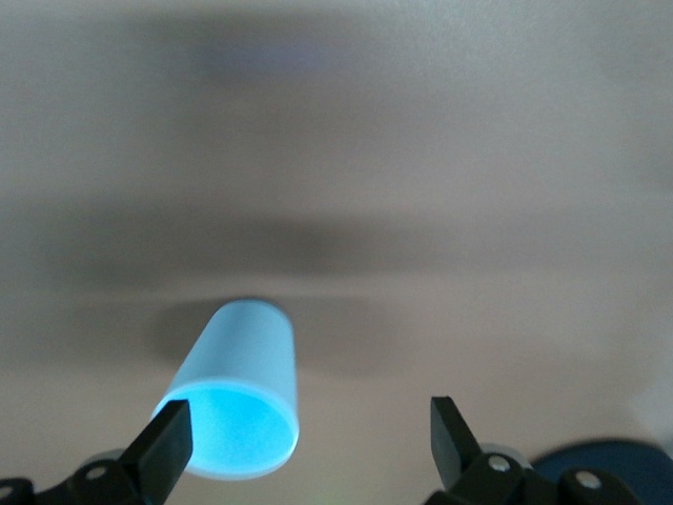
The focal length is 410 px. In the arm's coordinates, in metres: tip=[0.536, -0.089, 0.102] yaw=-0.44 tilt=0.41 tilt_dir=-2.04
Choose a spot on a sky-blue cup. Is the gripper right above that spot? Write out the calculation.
Sky-blue cup: at (237, 376)
Going straight down, the gripper lands at: (321, 262)
Error right in the image ≈ -0.039 m
Error up in the image ≈ -0.020 m
Image right, in the arm's axes = (cos(yaw), sin(yaw)) = (cos(-0.44), sin(-0.44)) = (0.905, -0.426)
Image up, in the arm's axes = (-sin(yaw), cos(yaw)) = (0.426, 0.905)
Move = error right × image right + error up × image up = -0.039 × (0.905, -0.426) + (-0.020) × (0.426, 0.905) = (-0.044, -0.001) m
Target = tip + move = (0.536, -0.089) + (-0.044, -0.001) = (0.492, -0.090) m
Distance to move = √((-0.044)² + (-0.001)²) = 0.044 m
Lined up (within 0.02 m)? 0.044 ≥ 0.02, so no
